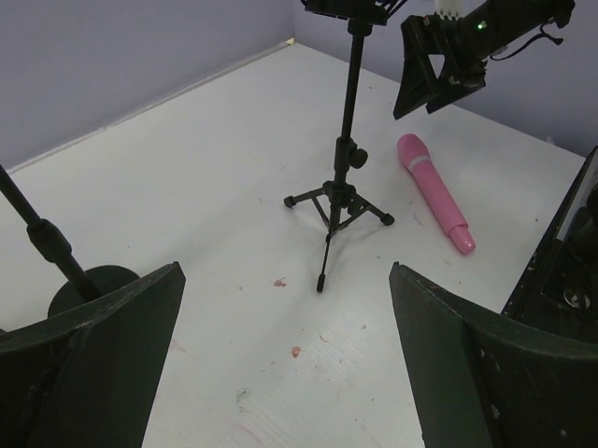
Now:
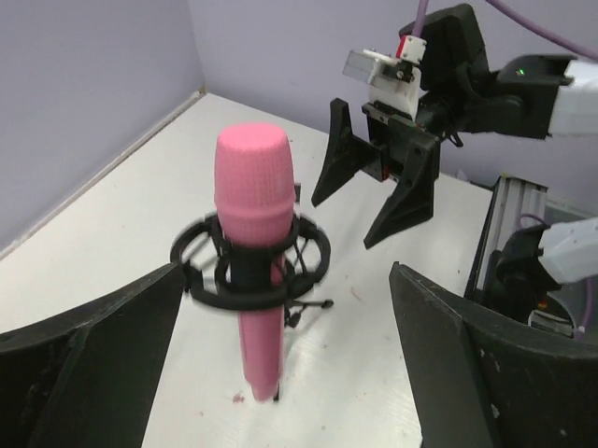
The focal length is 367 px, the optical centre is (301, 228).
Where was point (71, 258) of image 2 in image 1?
[146, 146]
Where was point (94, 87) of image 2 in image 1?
[197, 2]
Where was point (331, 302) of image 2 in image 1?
[391, 218]
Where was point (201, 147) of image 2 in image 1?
[281, 82]
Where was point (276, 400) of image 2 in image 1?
[318, 293]
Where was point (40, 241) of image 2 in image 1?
[122, 130]
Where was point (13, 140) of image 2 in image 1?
[121, 28]
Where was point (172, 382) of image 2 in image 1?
[218, 257]
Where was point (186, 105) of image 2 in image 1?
[273, 50]
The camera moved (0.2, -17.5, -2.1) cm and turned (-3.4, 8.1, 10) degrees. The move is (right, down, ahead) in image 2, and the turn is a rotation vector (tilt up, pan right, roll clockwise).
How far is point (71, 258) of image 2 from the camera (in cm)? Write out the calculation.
Match in image 1: (146, 146)
Lens distortion: small
Corrected for the turn = (146, 146) rotated by (3.4, -8.1, -10) degrees = (63, 151)
Parallax in y = 151 - 258 = -107 px
Pixels from centre = 151 - 228 = -77 px
Depth = (focal length * move down - pixels from centre * move ahead) / parallax = (367 * (-17.5) - (-77) * (-2.1)) / (-107) = (-6422.5 - 161.7) / (-107) = -6584.2 / (-107) = 61.5 cm
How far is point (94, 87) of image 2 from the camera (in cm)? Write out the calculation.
Match in image 1: (197, 2)
Lens distortion: small
Corrected for the turn = (197, 2) rotated by (3.4, -8.1, -10) degrees = (88, -16)
Parallax in y = -16 - 87 = -103 px
Pixels from centre = -16 - 228 = -244 px
Depth = (focal length * move down - pixels from centre * move ahead) / parallax = (367 * (-17.5) - (-244) * (-2.1)) / (-103) = (-6422.5 - 512.4) / (-103) = -6934.9 / (-103) = 67.3 cm
